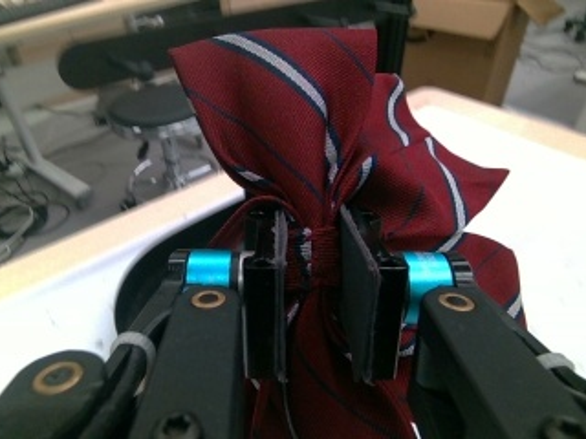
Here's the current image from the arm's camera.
The camera is separated from pixel x=0, y=165 by 1.62 m.
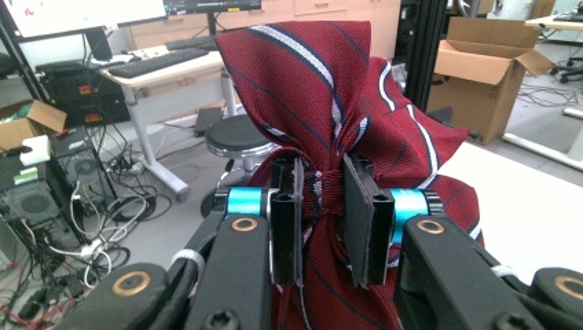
The camera is separated from the red striped cloth located at x=323, y=117 by 0.09 m.
